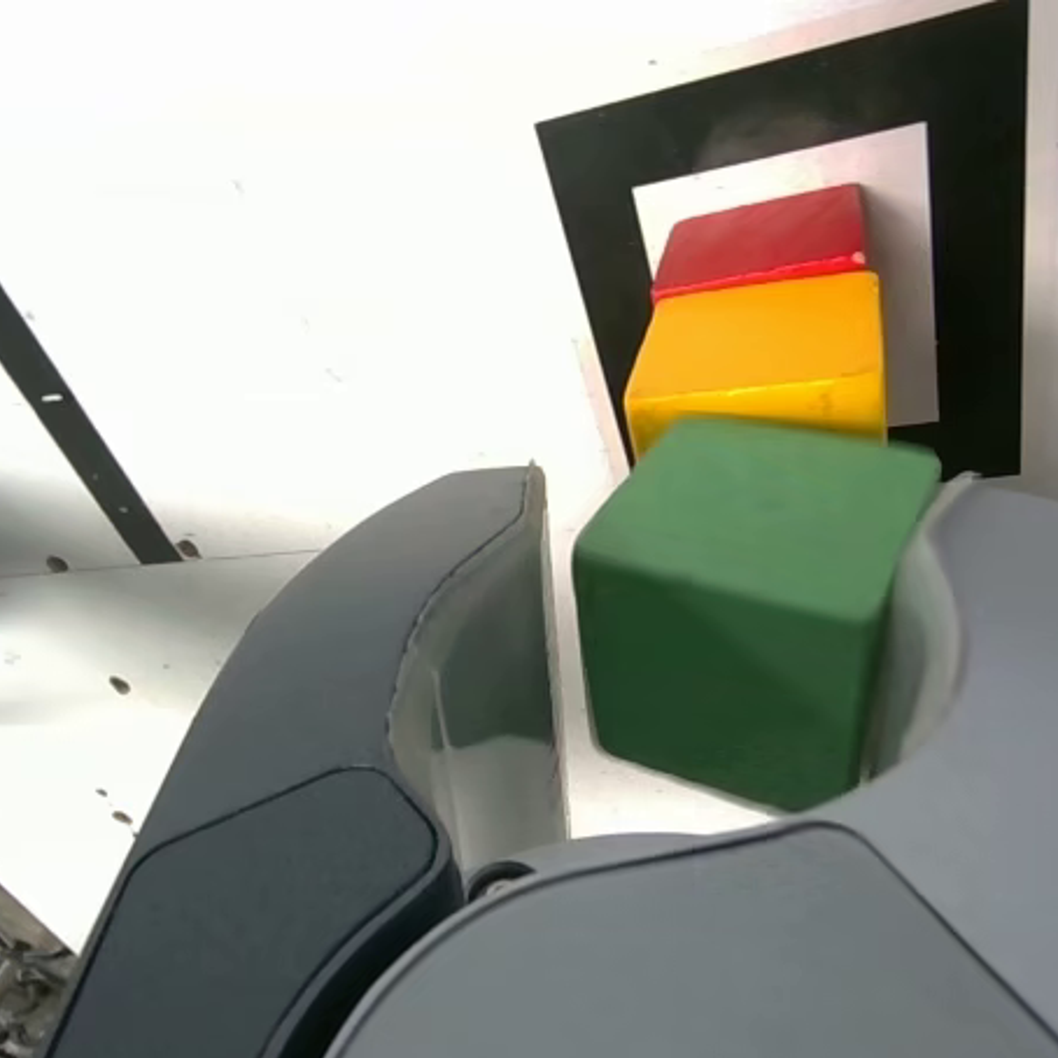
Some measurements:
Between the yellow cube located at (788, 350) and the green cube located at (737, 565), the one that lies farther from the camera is the yellow cube.
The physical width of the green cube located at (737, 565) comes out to 3.9 cm.
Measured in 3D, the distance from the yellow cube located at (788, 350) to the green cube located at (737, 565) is 5.3 cm.
